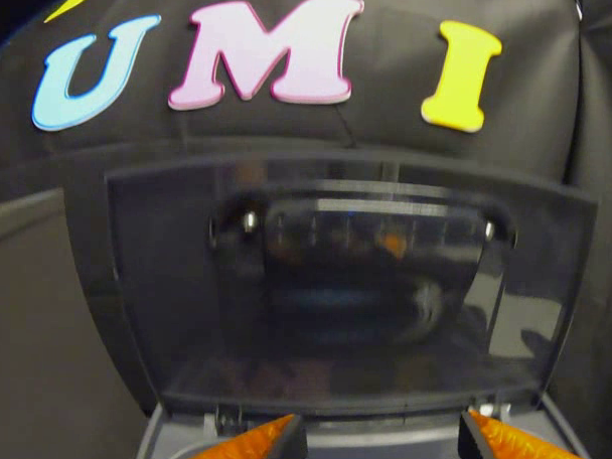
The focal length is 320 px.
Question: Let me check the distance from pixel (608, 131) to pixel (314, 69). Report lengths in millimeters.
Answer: 637 mm

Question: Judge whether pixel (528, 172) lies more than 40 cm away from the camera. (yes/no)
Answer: yes

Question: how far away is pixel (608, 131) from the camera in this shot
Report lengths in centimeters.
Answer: 43.9 cm

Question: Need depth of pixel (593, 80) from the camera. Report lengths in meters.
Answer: 0.447 m

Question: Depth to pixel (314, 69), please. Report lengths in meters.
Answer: 0.556 m

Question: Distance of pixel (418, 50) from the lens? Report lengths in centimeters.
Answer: 53.6 cm

